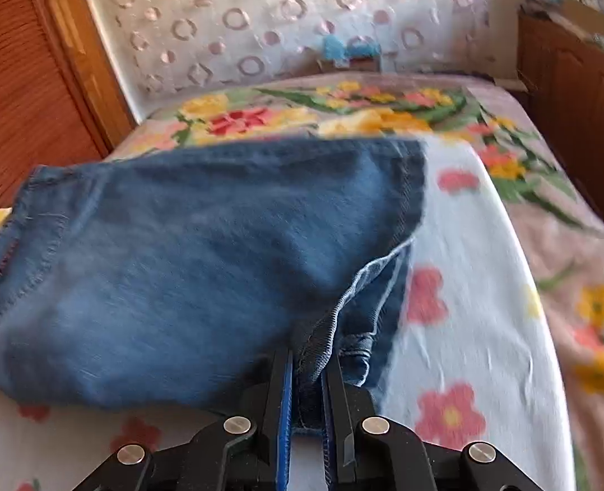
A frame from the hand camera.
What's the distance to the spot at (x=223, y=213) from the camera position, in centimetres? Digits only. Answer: 21.2
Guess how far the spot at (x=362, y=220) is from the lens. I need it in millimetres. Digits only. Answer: 201
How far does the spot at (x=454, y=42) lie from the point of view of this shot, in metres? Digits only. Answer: 1.695
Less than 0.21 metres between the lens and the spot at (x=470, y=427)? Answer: yes
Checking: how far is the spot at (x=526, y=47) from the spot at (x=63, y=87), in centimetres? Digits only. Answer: 224.9
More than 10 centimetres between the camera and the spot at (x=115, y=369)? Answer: yes
